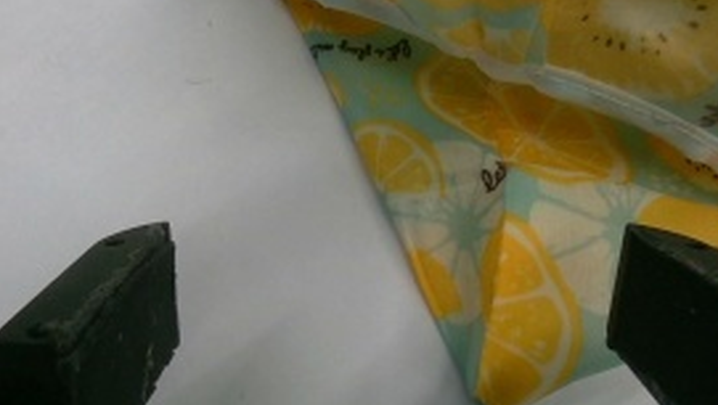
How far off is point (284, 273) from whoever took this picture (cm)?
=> Estimated at 13.1 centimetres.
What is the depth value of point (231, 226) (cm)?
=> Its depth is about 13.5 centimetres.
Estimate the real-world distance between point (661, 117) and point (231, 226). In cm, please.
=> It comes to 9.7 centimetres.
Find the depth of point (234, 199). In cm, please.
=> Close to 13.9 centimetres.
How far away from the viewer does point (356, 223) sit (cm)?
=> 14.0 centimetres, roughly.
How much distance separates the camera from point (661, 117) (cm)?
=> 12.3 centimetres from the camera.
